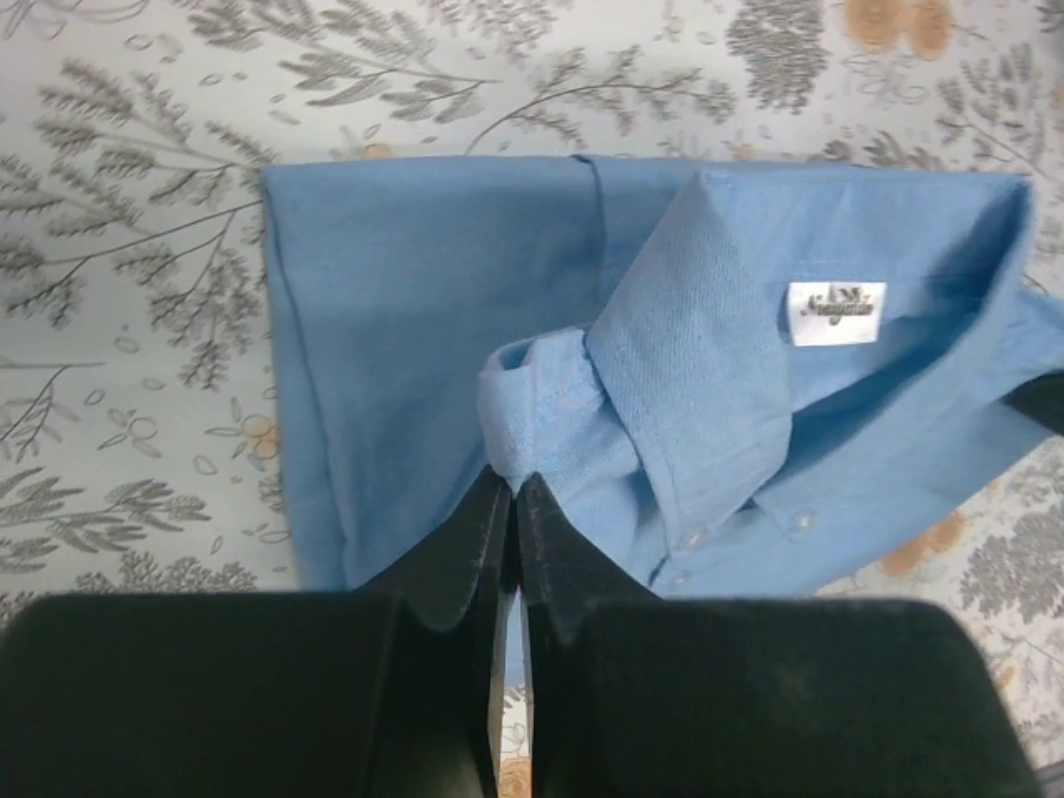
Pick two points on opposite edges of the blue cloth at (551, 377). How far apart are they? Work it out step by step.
Physical size ~ 28.3 cm
Endpoints: (278, 377), (1034, 377)
Apparent size = 1034 - 278 = 756 px
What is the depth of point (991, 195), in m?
0.198
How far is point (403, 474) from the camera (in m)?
0.249
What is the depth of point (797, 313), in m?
0.201
